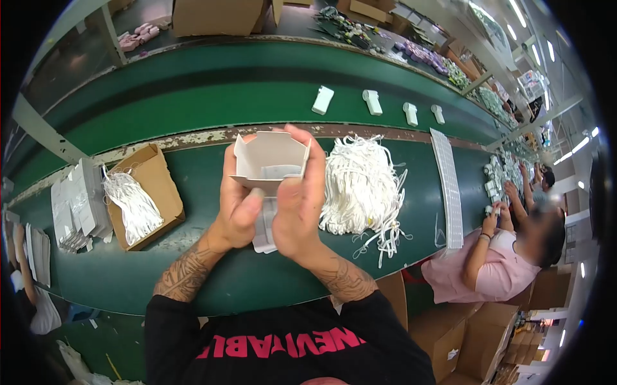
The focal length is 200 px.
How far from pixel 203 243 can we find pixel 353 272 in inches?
9.48

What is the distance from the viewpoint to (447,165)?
0.627 m

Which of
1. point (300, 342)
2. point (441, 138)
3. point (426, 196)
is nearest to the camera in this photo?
point (300, 342)

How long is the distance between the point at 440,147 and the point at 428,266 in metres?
0.624

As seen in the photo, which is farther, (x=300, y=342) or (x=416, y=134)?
(x=416, y=134)

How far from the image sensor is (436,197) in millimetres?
591

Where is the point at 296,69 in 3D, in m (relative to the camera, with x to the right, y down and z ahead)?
(-0.028, -0.538, 0.707)

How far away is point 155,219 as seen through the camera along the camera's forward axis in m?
0.344

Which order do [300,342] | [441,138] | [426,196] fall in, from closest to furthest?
[300,342], [426,196], [441,138]

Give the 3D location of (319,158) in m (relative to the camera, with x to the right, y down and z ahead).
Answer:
(0.015, -0.038, 0.193)

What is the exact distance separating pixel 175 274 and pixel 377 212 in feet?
1.422

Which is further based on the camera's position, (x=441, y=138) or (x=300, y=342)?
(x=441, y=138)

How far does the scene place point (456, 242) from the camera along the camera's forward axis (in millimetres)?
561

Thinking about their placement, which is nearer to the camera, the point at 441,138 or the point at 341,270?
the point at 341,270

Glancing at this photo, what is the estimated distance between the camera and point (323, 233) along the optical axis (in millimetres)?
454

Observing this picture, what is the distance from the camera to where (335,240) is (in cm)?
45.9

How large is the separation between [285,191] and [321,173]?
0.169 ft

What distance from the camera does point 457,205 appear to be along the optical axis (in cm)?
60.0

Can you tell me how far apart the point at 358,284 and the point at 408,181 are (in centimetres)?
39.4

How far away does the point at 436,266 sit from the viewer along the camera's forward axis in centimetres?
80.6

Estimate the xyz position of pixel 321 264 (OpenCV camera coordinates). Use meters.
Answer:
(0.023, 0.088, 0.248)

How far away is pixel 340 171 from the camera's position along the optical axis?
41.8 centimetres

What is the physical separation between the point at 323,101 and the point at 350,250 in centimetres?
41.1
